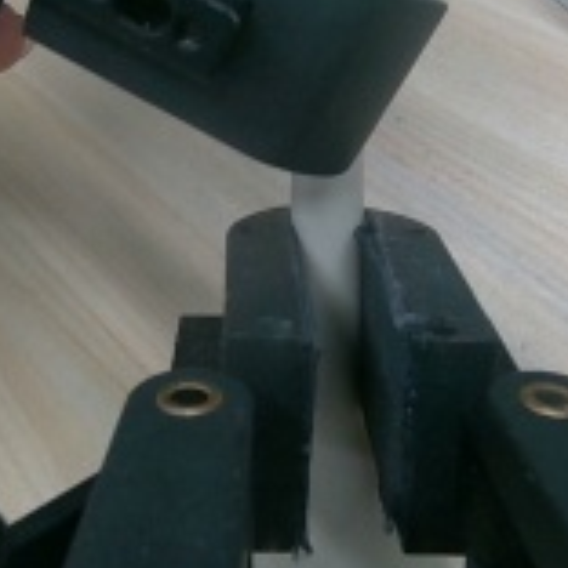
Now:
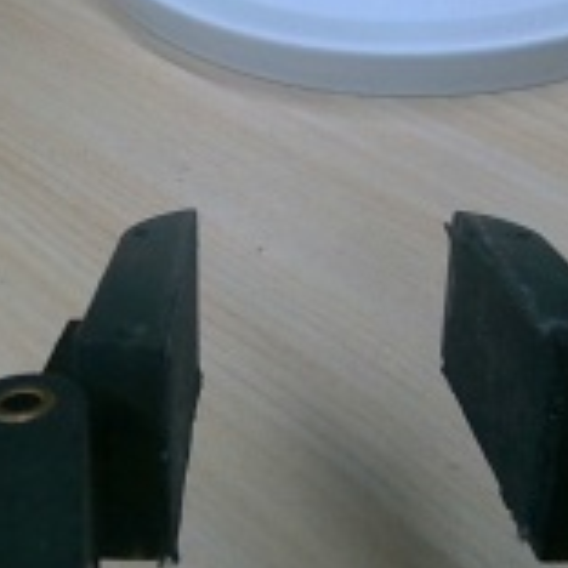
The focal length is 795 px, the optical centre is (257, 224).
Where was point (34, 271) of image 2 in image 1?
[564, 338]
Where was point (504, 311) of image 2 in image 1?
on the gripper
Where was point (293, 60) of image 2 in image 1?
out of view
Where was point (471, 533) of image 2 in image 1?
out of view
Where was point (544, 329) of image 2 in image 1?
on the gripper
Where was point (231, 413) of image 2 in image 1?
out of view
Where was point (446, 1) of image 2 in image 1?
out of view
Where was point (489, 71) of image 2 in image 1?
out of view
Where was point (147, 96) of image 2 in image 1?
out of view
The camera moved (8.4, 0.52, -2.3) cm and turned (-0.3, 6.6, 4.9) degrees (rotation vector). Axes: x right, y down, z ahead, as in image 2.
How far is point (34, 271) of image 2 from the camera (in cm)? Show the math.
Match in image 1: (564, 338)
Lens distortion: small
Without the rotation = (564, 338) rotated by (0.3, -6.6, -4.9) degrees = (471, 308)
Shift in x = 471 − 34 = 437 px
Pixels from centre = 471 − 257 = 214 px
Depth = (focal length × move right − pixels from centre × move ahead) ÷ shift = (795 × 8.4 − 214 × (-2.3)) ÷ 437 = (6678 − (-492.2)) ÷ 437 = 7170.2 ÷ 437 = 16.4 cm
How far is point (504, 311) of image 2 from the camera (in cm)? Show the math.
Match in image 1: it moves with the camera, so can't triangulate
Depth by eye ≈ 8.0 cm
